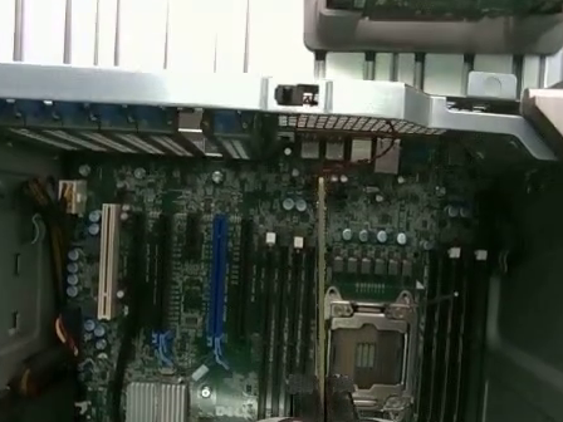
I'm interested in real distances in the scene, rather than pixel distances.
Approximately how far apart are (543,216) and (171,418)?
0.300 meters

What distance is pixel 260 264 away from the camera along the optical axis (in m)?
0.376

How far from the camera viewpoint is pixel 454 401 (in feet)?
1.217

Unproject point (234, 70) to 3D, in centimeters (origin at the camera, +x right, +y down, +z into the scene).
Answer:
(-3.7, -11.0, 39.7)

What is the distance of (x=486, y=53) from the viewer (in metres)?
0.400

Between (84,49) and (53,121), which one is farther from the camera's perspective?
(84,49)

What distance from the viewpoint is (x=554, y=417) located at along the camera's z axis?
27.6 centimetres

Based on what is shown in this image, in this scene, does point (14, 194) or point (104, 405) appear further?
point (104, 405)

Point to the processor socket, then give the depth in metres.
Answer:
(365, 353), 0.373 metres

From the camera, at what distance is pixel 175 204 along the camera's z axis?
0.379 metres

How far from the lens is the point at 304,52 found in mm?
398

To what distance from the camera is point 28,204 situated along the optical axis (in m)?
0.331

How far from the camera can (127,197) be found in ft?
1.243

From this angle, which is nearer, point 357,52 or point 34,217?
point 34,217

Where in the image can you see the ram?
(323,295)

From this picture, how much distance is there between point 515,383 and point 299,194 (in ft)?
0.664

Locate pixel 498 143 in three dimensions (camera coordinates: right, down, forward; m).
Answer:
(0.119, -0.037, 0.270)

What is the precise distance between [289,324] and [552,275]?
184mm

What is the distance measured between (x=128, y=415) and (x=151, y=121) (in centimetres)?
23.3
